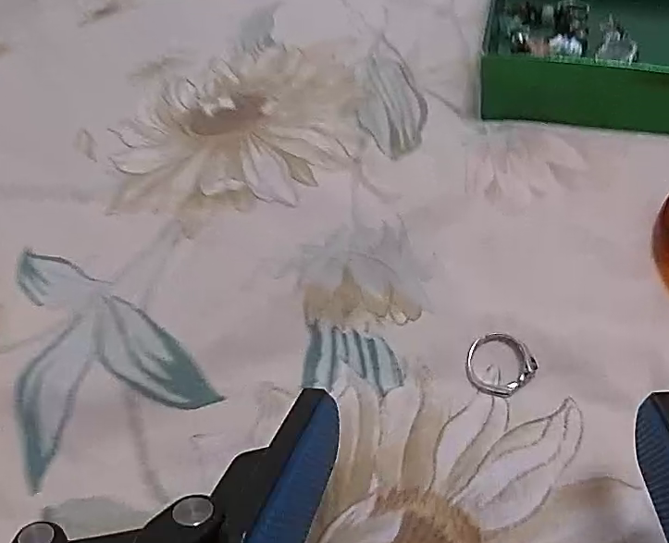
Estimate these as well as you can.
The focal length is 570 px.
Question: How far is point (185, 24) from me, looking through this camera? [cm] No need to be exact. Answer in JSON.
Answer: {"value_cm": 36}

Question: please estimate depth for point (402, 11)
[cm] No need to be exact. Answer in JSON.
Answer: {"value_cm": 32}

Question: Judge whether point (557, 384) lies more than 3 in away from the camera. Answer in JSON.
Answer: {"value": true}

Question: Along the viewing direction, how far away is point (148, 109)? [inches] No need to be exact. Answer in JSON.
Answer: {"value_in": 11}

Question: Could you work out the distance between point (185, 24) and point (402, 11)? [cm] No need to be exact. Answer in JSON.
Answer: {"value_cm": 15}

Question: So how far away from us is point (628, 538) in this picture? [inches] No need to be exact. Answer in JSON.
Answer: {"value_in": 5}

